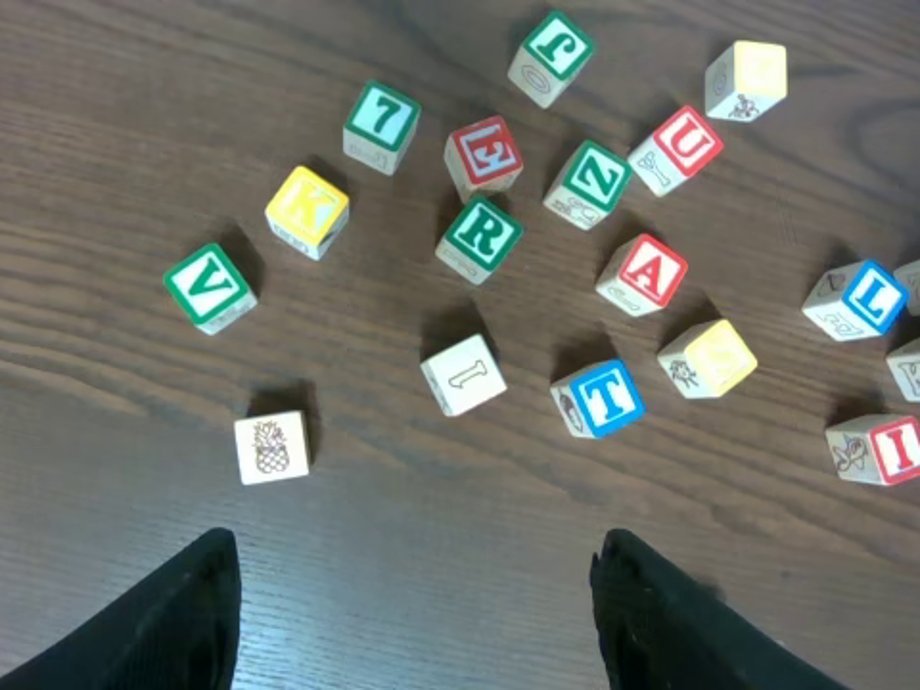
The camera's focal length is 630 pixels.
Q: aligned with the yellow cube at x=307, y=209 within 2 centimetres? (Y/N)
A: N.
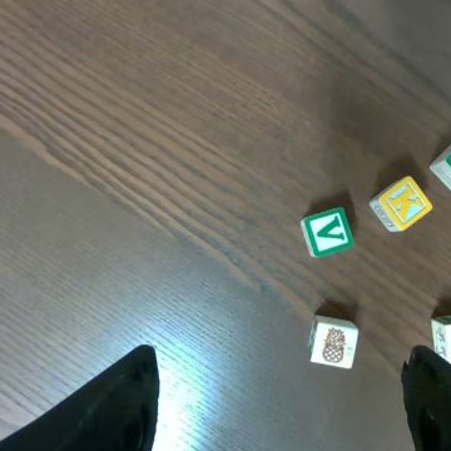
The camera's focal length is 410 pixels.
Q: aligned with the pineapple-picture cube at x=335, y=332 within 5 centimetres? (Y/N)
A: N.
